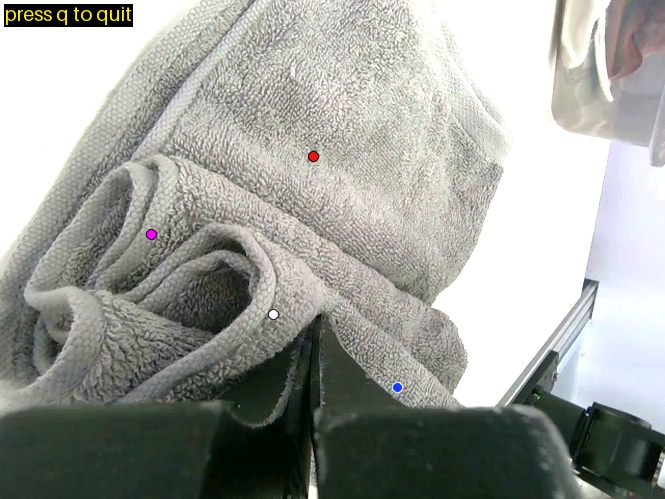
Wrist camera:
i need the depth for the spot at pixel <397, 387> 0.155 m
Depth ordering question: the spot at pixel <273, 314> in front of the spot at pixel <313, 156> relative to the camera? yes
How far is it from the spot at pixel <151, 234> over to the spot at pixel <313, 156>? 0.072 m
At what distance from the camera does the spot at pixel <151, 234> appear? 0.111 m
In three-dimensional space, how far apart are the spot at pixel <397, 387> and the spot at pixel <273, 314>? 0.068 m
